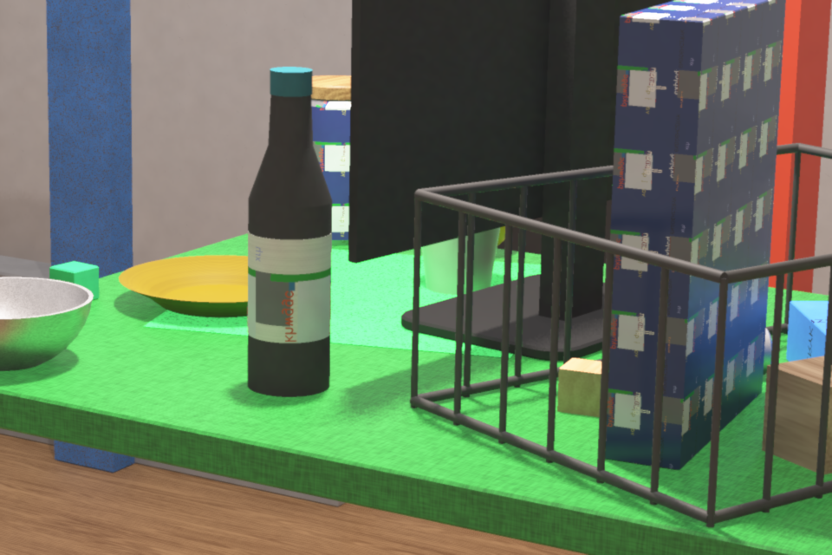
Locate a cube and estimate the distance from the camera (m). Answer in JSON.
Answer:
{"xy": [580, 387], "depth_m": 1.483}

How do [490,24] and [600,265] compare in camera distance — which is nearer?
[490,24]

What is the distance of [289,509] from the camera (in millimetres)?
3497

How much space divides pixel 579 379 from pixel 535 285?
1.126 ft

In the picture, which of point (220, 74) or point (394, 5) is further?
point (220, 74)

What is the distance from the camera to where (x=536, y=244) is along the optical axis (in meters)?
4.06

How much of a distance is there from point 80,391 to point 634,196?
0.44 metres

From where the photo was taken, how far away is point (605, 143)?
1709 millimetres

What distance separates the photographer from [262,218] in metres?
1.49

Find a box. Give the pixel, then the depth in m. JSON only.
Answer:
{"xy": [692, 212], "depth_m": 1.331}

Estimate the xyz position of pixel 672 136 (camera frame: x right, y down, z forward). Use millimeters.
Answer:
(160, -88, 1326)

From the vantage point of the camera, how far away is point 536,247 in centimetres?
406.5

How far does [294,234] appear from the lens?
1.49m

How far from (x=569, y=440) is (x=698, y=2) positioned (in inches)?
12.07

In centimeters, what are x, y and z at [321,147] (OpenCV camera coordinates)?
(-8.9, -12.1, 198.4)

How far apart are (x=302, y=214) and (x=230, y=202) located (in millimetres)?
3440

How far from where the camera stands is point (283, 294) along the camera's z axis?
1.50 metres

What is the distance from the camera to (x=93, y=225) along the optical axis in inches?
140.62

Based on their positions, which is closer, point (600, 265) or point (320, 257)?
point (320, 257)
